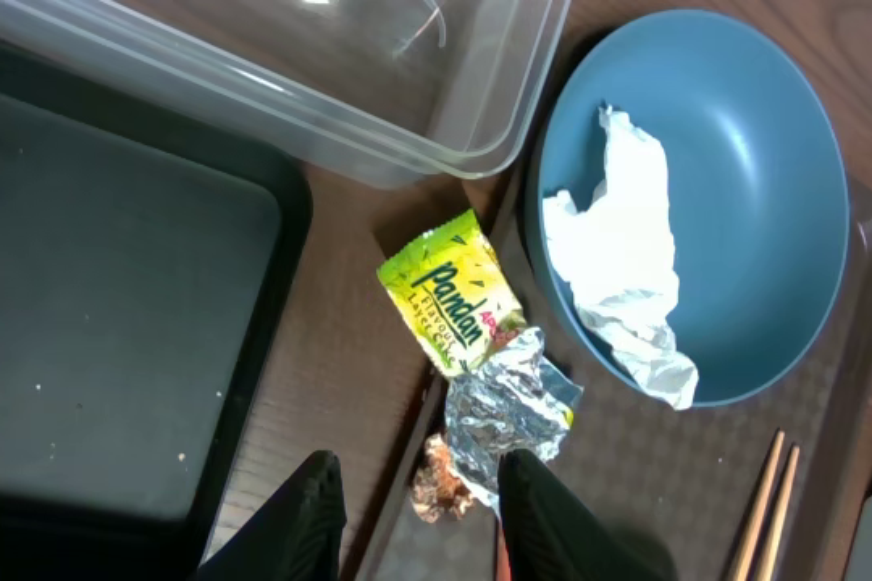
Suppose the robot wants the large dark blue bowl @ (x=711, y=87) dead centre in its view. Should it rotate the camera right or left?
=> right
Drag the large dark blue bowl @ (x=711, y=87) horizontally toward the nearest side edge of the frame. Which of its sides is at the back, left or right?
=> left
